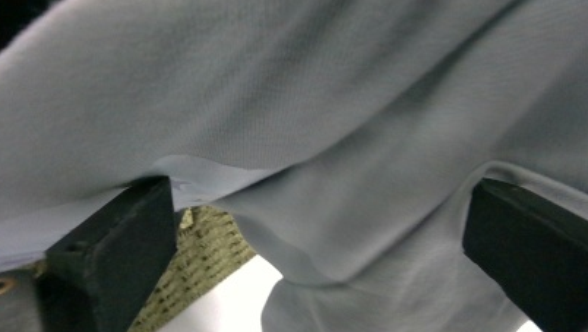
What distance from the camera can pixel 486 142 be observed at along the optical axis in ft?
0.255

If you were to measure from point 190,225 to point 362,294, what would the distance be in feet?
0.577

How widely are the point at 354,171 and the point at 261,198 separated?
0.100 ft

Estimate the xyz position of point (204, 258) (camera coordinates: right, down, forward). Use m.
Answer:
(-0.075, 0.077, 0.264)

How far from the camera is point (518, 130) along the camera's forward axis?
77 millimetres

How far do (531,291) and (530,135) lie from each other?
0.037 meters

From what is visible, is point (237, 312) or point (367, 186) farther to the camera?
point (237, 312)

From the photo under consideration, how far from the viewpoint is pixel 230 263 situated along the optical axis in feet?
0.942

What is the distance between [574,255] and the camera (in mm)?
60

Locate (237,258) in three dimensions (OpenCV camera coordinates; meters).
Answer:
(-0.052, 0.085, 0.291)

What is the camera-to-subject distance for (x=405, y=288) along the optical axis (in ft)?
0.319

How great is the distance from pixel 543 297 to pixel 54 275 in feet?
0.315

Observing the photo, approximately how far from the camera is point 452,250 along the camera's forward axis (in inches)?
3.67

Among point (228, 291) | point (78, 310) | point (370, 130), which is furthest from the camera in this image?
point (228, 291)

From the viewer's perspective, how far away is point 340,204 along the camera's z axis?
0.090 meters

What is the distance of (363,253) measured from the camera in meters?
0.094
